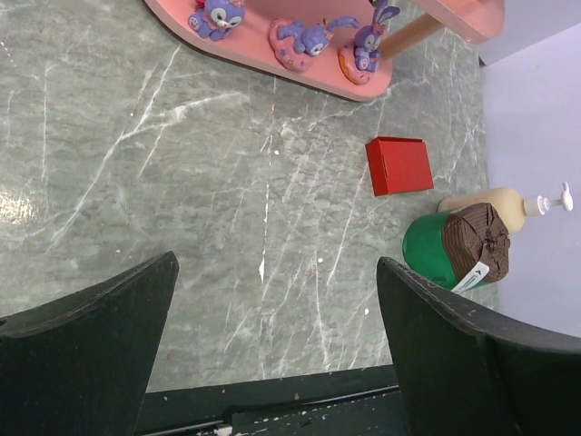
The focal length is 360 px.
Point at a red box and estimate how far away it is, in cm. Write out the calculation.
Pixel: (400, 170)
Endpoints: (394, 137), (404, 192)
Apparent size = √((404 - 394)² + (192 - 137)²) = 56 px
Real size ≈ 8.6 cm
Distance from the camera = focal length · real size / apparent size = 360 · 8.6 / 56 = 55.3 cm
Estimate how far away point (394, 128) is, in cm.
59.0
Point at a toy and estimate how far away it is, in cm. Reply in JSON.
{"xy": [214, 18], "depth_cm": 32.3}
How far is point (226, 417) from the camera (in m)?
0.351
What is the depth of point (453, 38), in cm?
78.9
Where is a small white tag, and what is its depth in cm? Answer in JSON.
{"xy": [481, 268], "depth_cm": 46.6}
